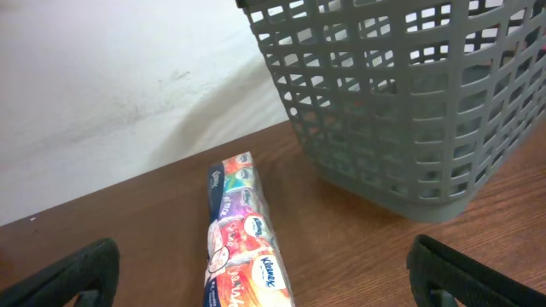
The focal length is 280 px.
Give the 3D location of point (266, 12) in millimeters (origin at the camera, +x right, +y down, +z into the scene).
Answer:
(-7, -134, 260)

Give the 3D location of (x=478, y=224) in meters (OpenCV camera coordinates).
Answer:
(0.207, 0.071, 0.277)

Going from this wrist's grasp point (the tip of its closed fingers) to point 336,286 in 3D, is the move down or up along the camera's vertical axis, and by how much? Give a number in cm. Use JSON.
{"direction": "down", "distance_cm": 9.4}

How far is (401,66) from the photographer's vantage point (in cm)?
19.5

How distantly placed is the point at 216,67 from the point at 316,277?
0.442 meters

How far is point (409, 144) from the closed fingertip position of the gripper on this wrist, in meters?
0.185

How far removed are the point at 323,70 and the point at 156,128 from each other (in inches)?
17.53

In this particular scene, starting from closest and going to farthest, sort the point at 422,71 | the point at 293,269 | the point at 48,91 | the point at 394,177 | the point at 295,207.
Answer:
1. the point at 422,71
2. the point at 394,177
3. the point at 293,269
4. the point at 295,207
5. the point at 48,91

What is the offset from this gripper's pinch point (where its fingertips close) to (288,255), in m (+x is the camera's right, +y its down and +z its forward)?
(0.018, 0.081, 0.220)

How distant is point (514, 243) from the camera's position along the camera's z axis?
0.823 ft

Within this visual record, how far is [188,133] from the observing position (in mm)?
608

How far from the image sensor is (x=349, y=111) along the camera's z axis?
0.872ft

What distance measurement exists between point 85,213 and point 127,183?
9.5cm

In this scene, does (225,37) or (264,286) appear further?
(225,37)

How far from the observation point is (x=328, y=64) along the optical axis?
247 millimetres

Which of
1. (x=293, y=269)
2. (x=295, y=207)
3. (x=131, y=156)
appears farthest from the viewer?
(x=131, y=156)

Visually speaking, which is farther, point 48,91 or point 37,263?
point 48,91

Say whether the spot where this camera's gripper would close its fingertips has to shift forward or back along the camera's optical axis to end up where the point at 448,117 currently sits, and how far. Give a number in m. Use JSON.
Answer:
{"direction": "forward", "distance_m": 0.110}

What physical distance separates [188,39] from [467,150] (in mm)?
491

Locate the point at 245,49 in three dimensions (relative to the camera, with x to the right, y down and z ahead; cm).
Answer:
(-5.7, -21.2, 55.8)

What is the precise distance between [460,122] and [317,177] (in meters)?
0.235

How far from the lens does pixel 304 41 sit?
0.845 feet

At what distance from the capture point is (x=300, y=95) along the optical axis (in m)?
0.311

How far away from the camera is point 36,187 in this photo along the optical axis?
0.586m

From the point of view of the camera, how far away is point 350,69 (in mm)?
234

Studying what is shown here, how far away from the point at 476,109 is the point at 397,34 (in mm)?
87

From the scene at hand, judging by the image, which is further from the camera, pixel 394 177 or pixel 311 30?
pixel 394 177
